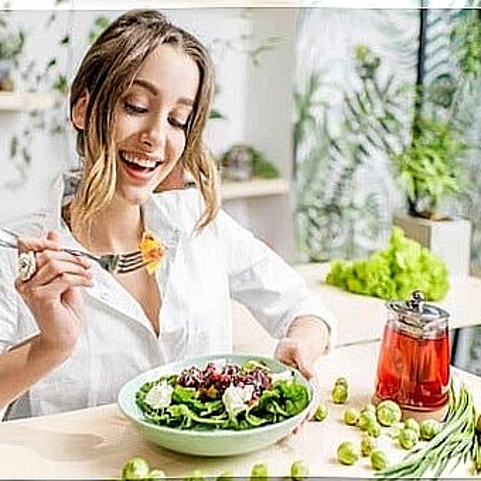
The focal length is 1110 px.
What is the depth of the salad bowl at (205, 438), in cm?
108.8
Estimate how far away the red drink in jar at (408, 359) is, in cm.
121.2
